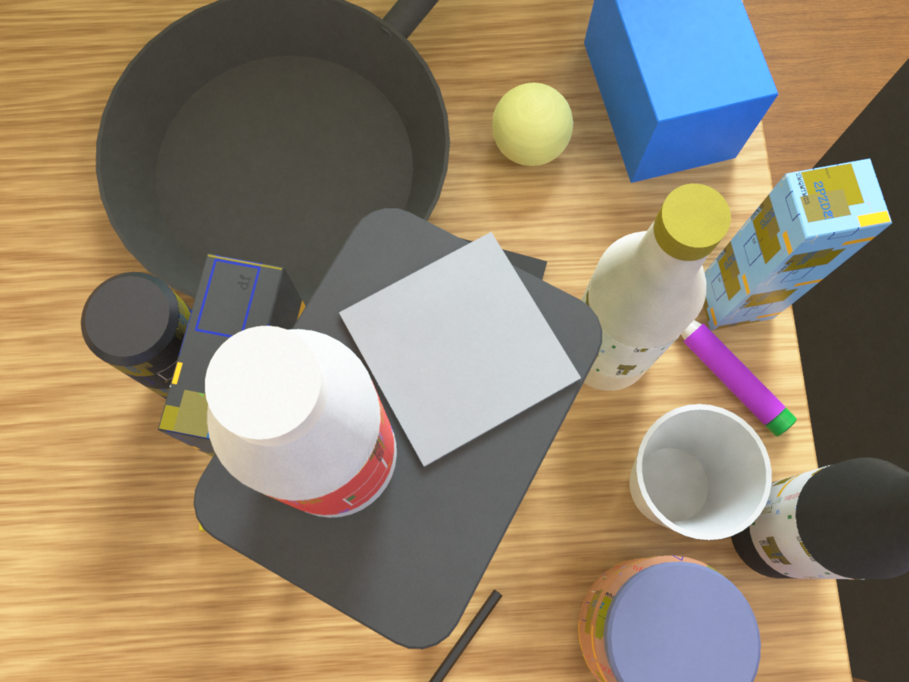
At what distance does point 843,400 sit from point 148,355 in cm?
109.0

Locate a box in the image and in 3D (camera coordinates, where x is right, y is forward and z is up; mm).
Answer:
[678, 80], at (142, 559, 165)

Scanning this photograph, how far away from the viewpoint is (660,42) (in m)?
0.566

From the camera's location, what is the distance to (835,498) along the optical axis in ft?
1.412

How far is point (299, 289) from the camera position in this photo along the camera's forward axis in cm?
61.3

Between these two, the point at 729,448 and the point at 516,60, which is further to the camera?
the point at 516,60

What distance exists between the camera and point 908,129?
3.494 ft

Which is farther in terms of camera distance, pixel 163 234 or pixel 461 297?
pixel 163 234

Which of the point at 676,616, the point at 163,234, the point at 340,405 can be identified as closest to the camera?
the point at 340,405

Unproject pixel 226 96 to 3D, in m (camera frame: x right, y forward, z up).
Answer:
(-0.168, 0.652, 0.181)

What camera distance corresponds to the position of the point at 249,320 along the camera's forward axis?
0.438m

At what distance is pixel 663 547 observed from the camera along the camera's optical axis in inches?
22.52

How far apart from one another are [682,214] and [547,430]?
0.112m

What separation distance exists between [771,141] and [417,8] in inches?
42.85

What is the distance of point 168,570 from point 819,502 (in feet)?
1.294

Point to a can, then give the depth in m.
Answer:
(136, 327), 0.471 m

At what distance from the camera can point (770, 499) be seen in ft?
1.674

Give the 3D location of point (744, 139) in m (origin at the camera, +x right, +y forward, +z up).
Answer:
(0.202, 0.614, 0.140)

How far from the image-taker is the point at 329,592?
348mm
